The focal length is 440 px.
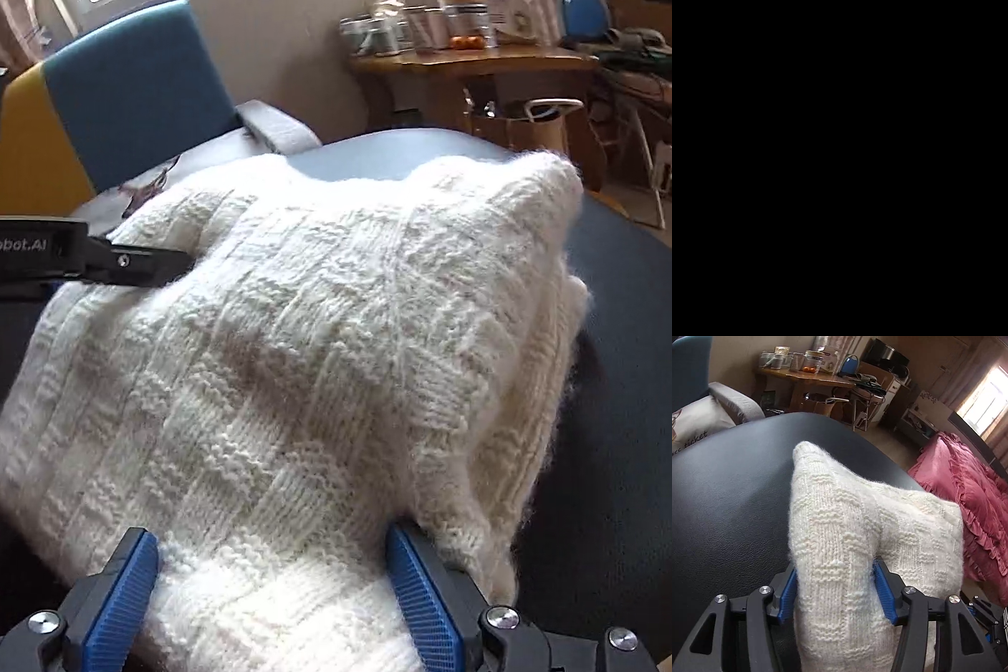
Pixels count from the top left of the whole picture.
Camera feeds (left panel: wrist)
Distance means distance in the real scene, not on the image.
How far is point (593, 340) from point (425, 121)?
123.7 centimetres

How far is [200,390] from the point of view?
0.133 meters

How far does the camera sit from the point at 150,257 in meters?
0.156

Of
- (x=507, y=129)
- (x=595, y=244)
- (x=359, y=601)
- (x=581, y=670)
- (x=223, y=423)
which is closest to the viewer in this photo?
(x=581, y=670)

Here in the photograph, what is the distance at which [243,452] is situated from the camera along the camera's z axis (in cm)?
12.3

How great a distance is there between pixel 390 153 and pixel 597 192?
96.0cm

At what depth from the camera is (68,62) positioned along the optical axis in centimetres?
76.3

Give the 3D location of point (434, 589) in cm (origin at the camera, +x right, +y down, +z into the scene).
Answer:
(2.3, 5.4, 8.3)

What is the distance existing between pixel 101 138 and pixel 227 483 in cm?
103.3

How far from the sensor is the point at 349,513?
0.114m

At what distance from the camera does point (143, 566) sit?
0.096 meters

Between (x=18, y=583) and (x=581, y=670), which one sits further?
(x=18, y=583)

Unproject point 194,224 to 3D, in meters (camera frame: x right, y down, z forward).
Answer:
(-0.056, -0.047, 0.172)

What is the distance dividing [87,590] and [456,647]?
0.080 m

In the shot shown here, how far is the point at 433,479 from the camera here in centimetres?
10.8

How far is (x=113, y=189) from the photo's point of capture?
32.01 inches

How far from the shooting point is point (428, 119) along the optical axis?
1217 millimetres

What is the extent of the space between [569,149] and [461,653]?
1.232 metres

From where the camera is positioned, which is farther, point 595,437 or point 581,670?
point 595,437

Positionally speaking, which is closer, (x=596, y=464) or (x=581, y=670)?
(x=581, y=670)

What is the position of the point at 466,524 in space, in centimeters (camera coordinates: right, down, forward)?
(3.5, 4.7, 10.4)

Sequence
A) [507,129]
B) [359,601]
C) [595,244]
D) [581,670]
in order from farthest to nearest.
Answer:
[507,129]
[595,244]
[359,601]
[581,670]

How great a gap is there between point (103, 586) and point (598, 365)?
0.204 meters
